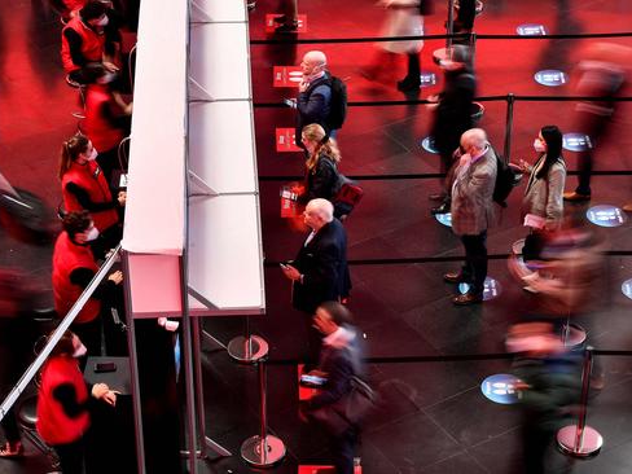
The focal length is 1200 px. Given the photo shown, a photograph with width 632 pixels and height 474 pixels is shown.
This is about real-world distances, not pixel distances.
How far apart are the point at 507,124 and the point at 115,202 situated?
4068 mm

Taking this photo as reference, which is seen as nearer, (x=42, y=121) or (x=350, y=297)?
(x=350, y=297)

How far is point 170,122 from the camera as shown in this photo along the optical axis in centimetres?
754

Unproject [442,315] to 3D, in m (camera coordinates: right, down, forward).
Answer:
(1.14, 0.71, 10.79)

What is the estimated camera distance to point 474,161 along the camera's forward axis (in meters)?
10.2

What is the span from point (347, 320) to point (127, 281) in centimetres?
215

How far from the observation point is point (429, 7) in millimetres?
13954

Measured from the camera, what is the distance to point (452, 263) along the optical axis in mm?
11367

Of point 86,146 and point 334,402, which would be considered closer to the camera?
point 334,402

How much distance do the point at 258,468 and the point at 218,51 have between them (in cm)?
341

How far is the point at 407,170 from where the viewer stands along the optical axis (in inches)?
502

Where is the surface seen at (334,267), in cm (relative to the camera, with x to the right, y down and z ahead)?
(15, 24, 940)

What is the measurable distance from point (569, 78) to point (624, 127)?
139cm

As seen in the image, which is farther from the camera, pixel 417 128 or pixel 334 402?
pixel 417 128

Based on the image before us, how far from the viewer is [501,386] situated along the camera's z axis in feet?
32.7

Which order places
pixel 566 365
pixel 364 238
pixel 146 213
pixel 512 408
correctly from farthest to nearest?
pixel 364 238
pixel 512 408
pixel 566 365
pixel 146 213

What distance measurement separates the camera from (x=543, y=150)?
10077mm

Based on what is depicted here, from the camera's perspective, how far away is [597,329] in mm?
10507

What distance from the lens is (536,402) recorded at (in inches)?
330

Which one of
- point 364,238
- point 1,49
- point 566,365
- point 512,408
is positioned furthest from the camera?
point 1,49

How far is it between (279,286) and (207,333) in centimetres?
98

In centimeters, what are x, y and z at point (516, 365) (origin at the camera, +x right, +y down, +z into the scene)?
(142, 92, 848)

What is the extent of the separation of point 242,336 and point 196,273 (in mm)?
3229
